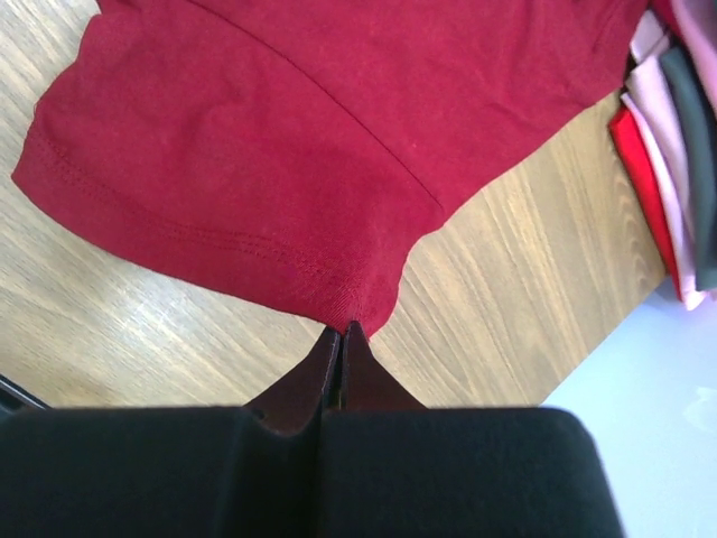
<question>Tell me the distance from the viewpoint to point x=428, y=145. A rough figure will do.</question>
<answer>Around 271 mm.</answer>
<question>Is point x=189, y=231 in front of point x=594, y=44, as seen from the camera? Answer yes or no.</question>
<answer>Yes.</answer>
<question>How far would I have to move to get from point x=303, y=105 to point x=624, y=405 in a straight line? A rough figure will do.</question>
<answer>Around 390 mm.</answer>
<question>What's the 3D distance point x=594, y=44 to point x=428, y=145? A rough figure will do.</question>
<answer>Around 152 mm.</answer>
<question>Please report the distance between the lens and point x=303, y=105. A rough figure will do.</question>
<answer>Around 226 mm.</answer>
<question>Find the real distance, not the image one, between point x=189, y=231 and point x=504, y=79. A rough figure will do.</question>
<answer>Around 214 mm.</answer>
